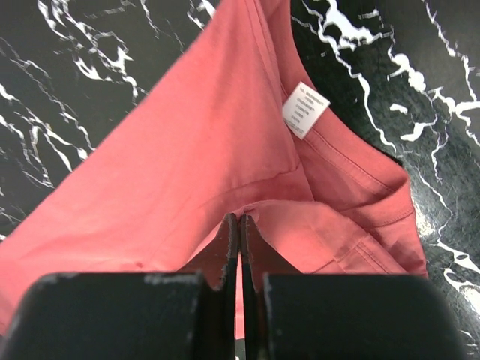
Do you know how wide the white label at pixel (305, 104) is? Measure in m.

The breadth of the white label at pixel (305, 104) is about 0.026 m.

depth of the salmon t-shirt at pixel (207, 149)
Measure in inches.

Along the camera's viewing axis, the salmon t-shirt at pixel (207, 149) is 9.9 in out.

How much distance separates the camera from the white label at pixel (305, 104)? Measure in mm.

The white label at pixel (305, 104) is at a depth of 210 mm.

